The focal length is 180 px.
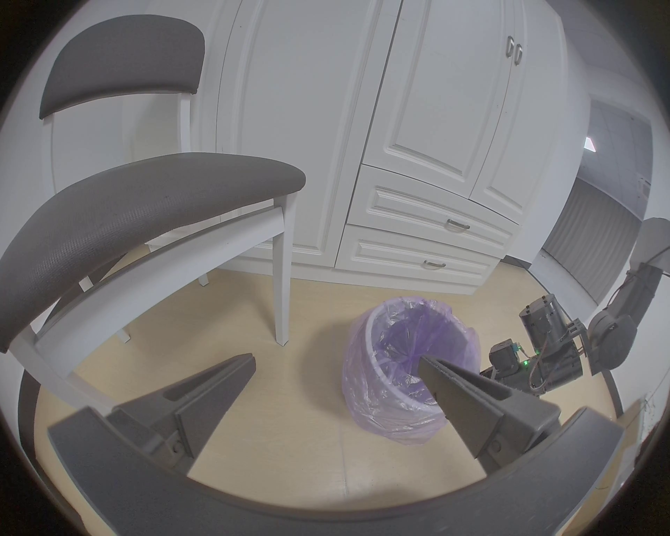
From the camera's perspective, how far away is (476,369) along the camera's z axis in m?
0.264

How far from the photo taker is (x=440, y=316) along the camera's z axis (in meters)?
0.340

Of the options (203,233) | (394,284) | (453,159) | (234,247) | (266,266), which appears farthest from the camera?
(394,284)

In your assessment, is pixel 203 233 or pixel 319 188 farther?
pixel 319 188

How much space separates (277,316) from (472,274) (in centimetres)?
85.6

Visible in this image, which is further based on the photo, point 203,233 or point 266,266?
point 266,266

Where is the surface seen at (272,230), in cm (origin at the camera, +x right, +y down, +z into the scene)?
(-8.7, -5.3, 24.1)

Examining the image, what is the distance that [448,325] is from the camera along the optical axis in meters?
0.324

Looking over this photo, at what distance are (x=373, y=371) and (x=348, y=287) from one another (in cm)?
49.0

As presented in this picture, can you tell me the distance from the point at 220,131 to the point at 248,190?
1.383 feet

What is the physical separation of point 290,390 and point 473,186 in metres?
0.811

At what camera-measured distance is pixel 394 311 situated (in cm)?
34.7

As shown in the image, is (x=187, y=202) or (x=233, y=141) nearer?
(x=187, y=202)

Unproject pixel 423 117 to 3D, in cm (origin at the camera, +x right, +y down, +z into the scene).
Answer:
(23.7, -40.4, 36.3)

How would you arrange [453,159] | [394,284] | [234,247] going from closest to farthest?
[234,247]
[453,159]
[394,284]

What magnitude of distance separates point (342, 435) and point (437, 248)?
2.180ft

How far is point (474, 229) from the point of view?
573mm

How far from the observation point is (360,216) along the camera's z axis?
541mm

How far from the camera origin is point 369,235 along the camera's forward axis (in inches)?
23.13

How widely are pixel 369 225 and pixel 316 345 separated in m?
0.398

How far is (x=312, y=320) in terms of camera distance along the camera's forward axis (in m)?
0.562

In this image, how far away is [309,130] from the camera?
38.4 centimetres

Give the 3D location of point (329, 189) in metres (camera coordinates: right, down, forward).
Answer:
(-0.013, -0.224, 0.486)
